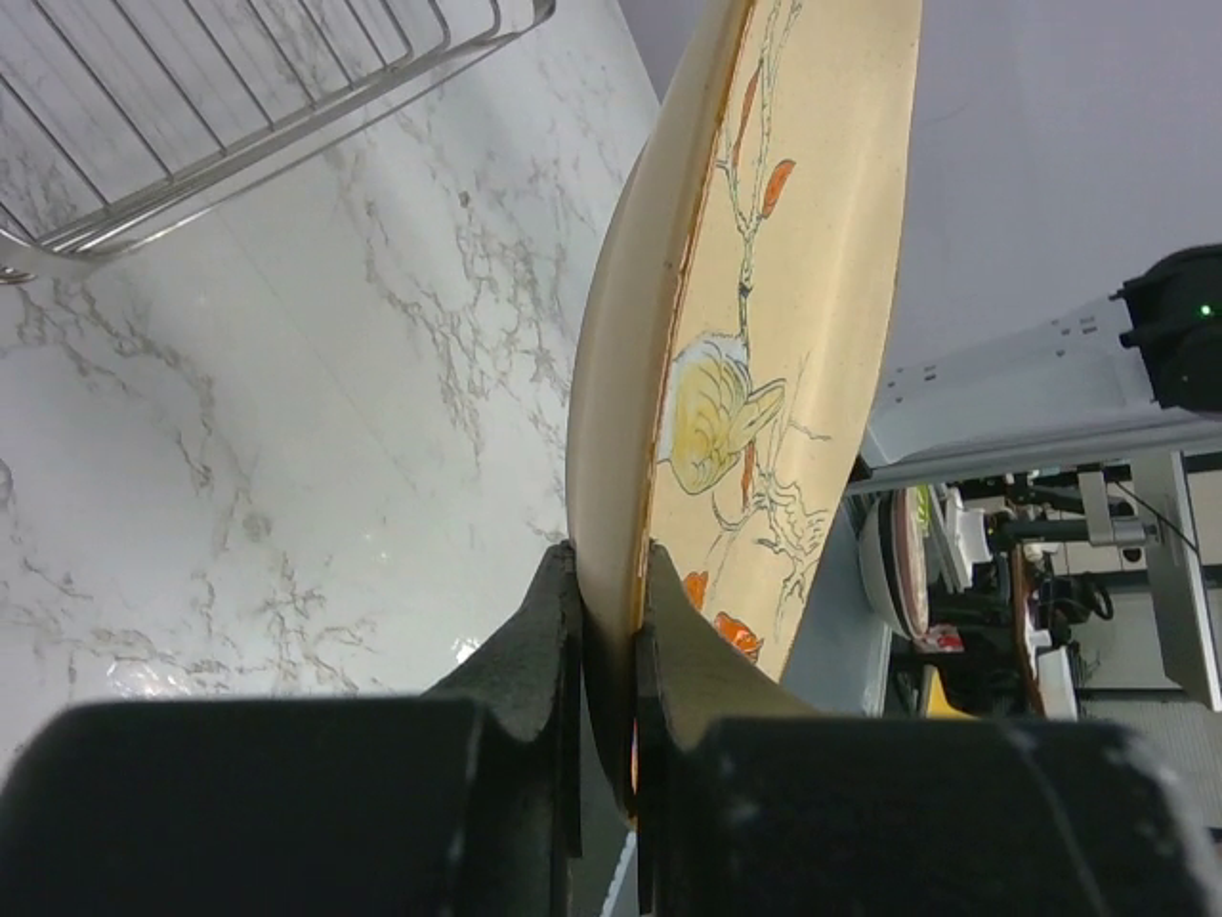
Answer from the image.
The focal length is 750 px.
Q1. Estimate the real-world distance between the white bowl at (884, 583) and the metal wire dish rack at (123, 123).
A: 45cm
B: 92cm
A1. B

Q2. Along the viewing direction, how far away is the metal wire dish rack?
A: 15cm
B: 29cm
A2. B

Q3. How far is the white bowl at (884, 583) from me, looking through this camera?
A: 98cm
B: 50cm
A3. A

